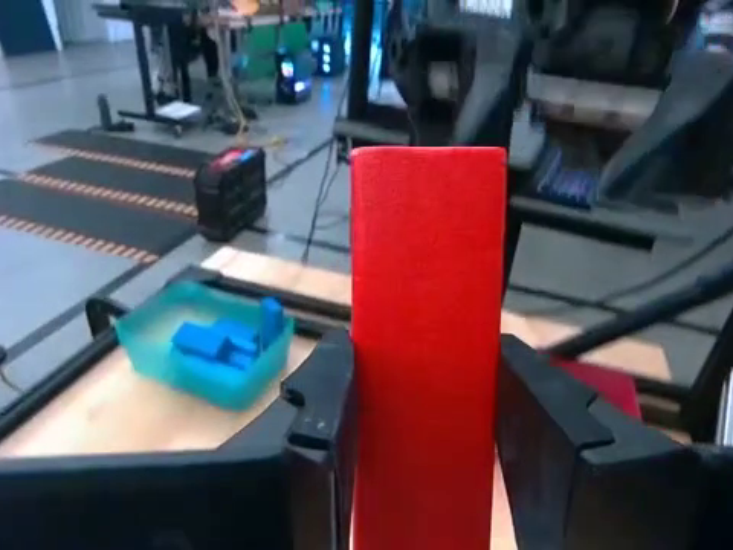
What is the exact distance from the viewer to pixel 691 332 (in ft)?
6.716

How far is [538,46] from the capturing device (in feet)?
0.757

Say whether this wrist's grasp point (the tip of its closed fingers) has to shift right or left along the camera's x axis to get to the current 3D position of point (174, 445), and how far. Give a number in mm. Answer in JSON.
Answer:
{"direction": "left", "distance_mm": 221}

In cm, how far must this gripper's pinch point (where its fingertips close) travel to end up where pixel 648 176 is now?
12.2

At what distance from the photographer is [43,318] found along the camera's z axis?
2.089 metres

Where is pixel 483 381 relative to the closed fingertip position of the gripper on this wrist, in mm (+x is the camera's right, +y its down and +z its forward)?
(10, 1, -10)

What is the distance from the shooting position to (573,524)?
0.069 meters

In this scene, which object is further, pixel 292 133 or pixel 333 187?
pixel 292 133

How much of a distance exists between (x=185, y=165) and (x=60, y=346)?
2114 mm

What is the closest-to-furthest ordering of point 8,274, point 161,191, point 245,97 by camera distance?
point 8,274 → point 161,191 → point 245,97

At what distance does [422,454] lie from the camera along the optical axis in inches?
3.93

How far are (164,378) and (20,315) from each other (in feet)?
6.290

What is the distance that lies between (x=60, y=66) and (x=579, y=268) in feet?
18.733

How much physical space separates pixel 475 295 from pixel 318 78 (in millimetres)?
6465

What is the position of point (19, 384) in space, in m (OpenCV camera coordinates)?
(-1.222, 0.384, 1.762)

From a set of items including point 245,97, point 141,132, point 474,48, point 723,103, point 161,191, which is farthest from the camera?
point 245,97

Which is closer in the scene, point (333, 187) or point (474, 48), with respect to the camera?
point (474, 48)

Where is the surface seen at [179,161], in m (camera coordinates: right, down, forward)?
(-1.434, -0.873, 3.842)

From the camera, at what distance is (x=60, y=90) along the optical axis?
521.4 centimetres

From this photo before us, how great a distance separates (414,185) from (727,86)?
0.159 meters

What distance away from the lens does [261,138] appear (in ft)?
14.673

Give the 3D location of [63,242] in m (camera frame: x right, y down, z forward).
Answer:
(-1.604, -0.174, 2.656)

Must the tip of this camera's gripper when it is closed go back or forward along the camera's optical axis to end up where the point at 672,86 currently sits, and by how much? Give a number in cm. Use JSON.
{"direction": "forward", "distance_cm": 7.9}

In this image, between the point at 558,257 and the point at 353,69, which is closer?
the point at 353,69

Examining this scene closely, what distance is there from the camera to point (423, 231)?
0.097 metres

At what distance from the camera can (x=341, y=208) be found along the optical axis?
3.239 metres

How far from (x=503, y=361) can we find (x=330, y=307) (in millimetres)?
664
